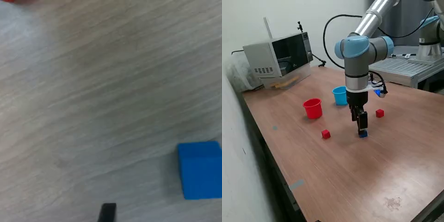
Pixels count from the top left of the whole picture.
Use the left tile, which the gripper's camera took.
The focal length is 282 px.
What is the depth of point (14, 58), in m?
0.176
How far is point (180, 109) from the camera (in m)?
0.177
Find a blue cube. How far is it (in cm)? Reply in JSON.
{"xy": [203, 170], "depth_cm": 15.8}
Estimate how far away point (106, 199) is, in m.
0.195
